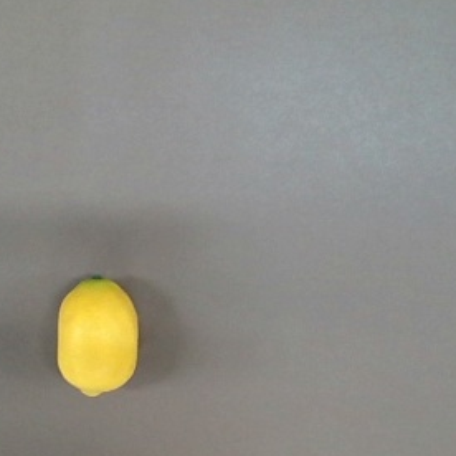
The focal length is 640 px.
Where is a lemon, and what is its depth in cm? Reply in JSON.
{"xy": [96, 314], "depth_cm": 45.3}
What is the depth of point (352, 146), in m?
0.475
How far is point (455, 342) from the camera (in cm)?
50.5
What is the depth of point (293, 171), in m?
0.481
